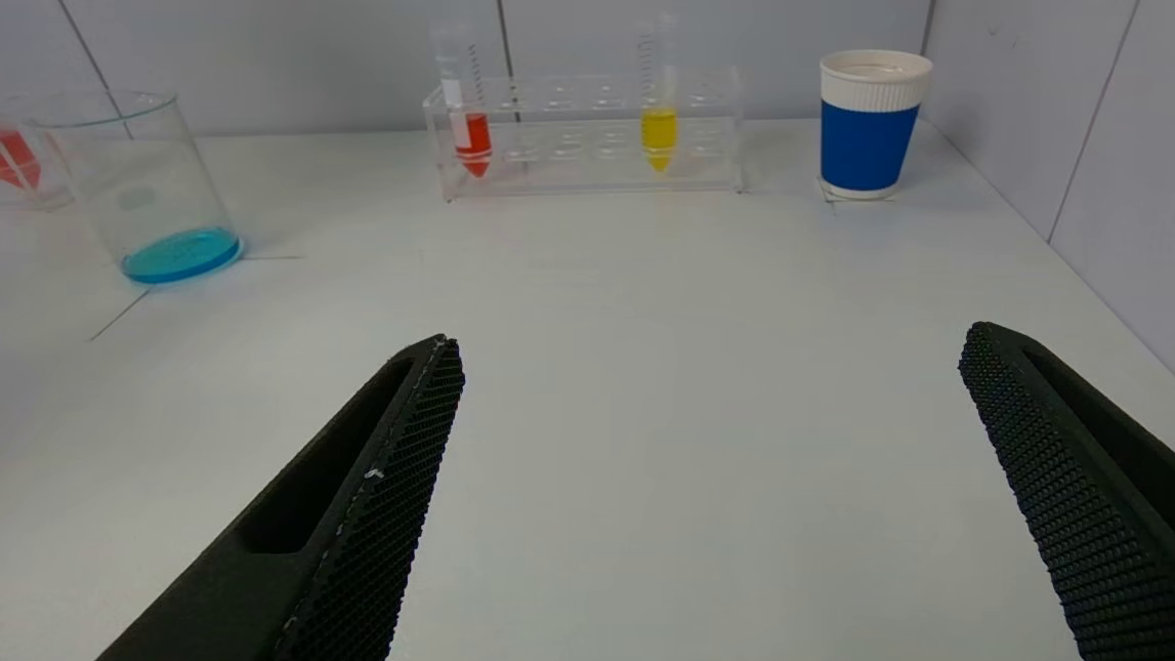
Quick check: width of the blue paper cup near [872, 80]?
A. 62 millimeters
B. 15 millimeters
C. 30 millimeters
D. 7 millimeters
A
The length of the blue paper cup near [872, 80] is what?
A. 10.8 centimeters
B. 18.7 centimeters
A
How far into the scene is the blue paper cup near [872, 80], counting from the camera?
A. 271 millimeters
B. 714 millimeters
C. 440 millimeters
C
